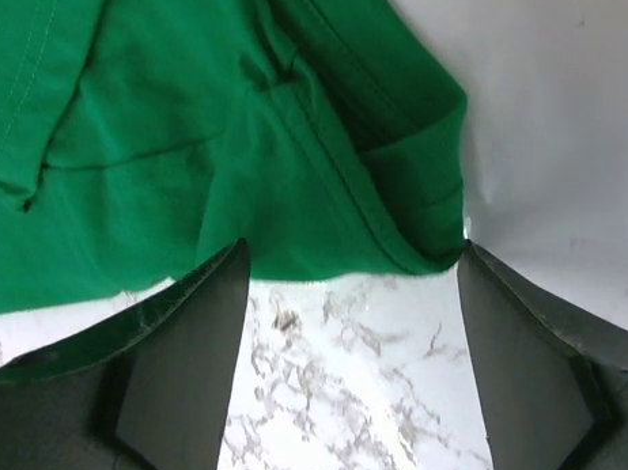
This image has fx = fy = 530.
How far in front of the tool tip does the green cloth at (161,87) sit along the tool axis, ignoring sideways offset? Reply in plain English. Depth-wise, along the approach, the green cloth at (161,87) lies in front of the fingers by 4.4 cm.
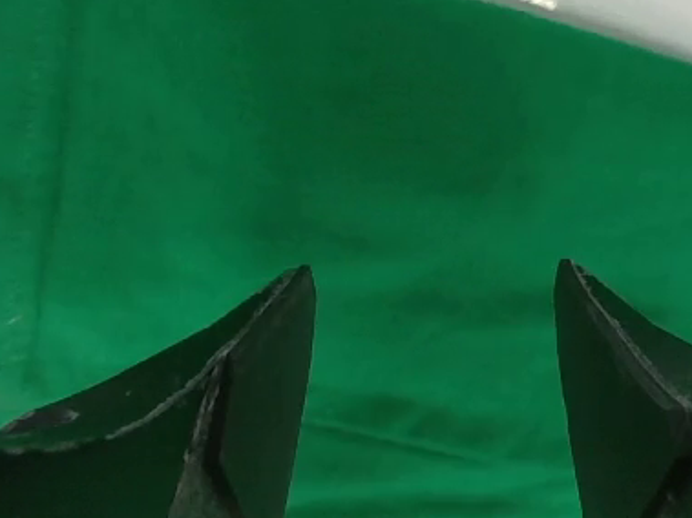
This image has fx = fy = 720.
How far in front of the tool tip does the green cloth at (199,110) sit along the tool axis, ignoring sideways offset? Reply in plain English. Depth-wise, along the approach, the green cloth at (199,110) lies in front of the fingers by 2.8 cm.
